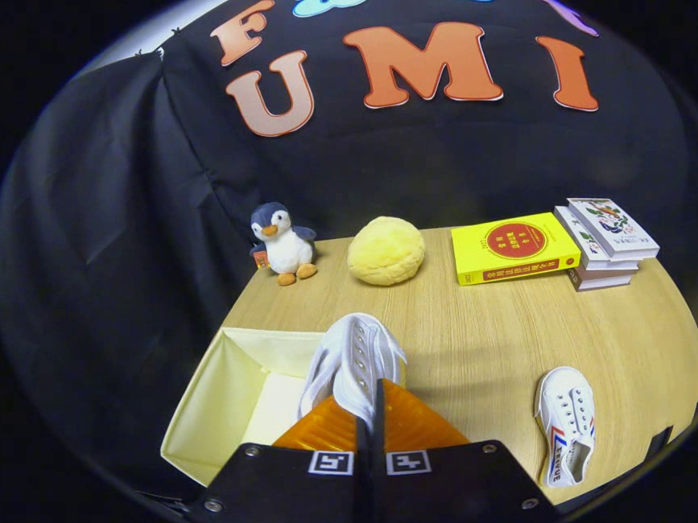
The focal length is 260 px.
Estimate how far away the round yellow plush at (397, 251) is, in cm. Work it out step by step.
True span ≈ 15.6 cm
Opposite edges: (348, 251), (425, 251)
Apparent span = 425 - 348 = 77 px
Depth = focal length · true span / apparent span = 260 · 15.6 / 77 = 52.7 cm
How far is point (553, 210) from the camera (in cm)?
62.0
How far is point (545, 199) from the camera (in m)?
0.607
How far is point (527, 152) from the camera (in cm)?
53.0
